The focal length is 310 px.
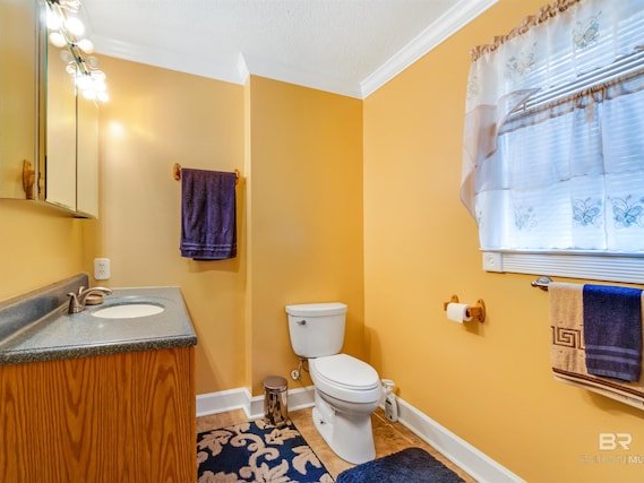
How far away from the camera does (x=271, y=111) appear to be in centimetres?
215

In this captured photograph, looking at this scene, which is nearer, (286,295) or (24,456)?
(24,456)

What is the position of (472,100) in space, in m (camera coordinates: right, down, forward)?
(0.71, -0.67, 1.50)

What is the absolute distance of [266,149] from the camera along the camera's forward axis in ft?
7.02

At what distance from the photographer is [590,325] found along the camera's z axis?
1.11 meters

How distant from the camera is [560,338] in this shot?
1192 mm

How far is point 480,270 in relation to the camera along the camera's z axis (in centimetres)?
156

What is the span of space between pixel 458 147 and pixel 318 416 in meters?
1.78

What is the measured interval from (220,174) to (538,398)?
6.83 ft

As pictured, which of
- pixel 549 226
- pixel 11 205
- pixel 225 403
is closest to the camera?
pixel 11 205

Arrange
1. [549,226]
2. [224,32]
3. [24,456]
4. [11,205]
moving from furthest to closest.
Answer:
[224,32], [549,226], [11,205], [24,456]

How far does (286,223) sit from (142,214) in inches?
36.8

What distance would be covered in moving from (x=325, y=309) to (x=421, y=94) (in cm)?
148

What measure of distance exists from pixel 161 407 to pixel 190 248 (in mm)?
1230

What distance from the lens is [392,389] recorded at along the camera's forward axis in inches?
81.3

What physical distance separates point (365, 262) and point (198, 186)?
52.6 inches

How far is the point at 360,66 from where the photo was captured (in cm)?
219

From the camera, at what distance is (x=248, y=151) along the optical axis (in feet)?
7.04

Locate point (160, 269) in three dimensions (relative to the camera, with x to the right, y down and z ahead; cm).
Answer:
(-105, 18, 198)

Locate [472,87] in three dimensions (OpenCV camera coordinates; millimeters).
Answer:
(717, -738, 1513)

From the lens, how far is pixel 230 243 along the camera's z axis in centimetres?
209

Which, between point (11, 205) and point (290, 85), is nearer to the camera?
point (11, 205)
